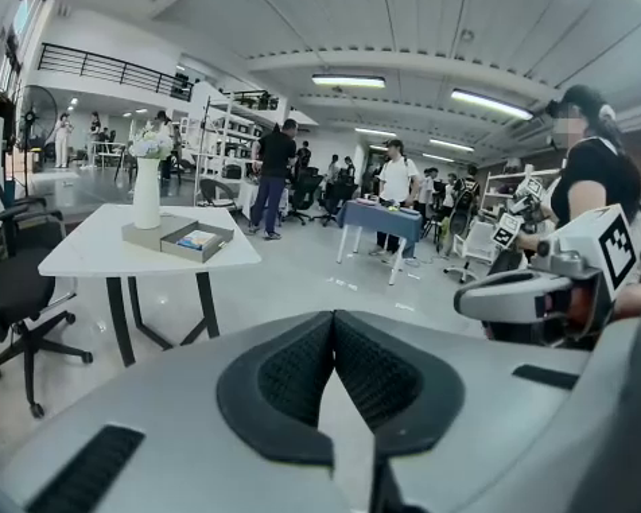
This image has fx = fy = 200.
> If I drew a straight line from the spot at (221, 214) to the container at (197, 240), how long would it be? A rough figure will do.
43 centimetres.
